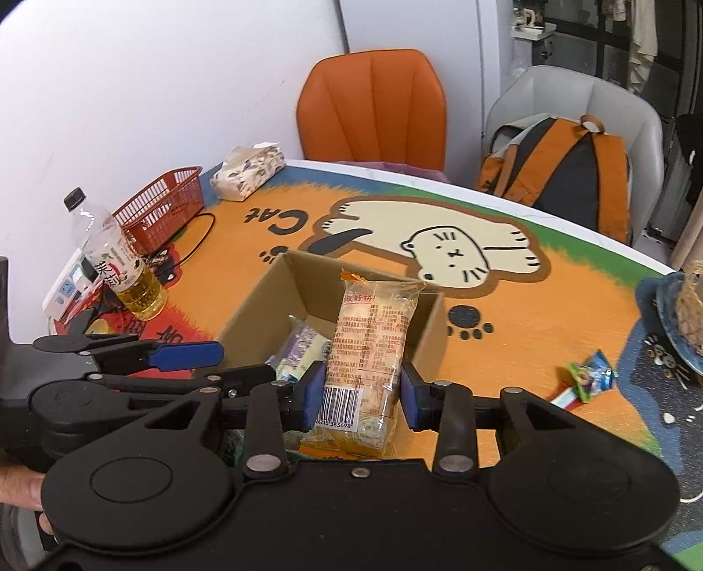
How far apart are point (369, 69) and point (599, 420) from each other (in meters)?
1.085

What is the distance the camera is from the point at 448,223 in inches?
17.94

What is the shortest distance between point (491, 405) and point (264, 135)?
99.5 centimetres

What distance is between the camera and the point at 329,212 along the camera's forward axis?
0.517m

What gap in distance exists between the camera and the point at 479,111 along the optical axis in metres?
0.898

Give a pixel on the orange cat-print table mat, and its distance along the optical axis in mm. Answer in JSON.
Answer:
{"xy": [541, 325], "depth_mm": 322}

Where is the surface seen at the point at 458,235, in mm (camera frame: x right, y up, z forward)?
(135, 75, 436)

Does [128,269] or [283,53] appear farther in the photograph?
[283,53]

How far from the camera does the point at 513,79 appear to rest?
98.1 cm

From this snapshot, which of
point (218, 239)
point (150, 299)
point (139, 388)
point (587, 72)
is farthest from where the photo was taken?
point (587, 72)

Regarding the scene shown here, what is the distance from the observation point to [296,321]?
0.311 m

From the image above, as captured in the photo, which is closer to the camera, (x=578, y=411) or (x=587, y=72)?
(x=578, y=411)

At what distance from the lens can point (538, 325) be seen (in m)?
0.322

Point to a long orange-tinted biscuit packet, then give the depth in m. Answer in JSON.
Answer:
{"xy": [374, 352], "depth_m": 0.138}

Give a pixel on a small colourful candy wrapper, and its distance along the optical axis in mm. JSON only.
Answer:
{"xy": [589, 380], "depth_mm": 244}

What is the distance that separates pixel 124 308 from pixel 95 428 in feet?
1.523

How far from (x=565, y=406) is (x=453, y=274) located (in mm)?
206

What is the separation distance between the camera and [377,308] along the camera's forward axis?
0.487 feet

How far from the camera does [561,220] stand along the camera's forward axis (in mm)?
426

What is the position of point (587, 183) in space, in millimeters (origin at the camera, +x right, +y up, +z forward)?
(466, 218, 530)
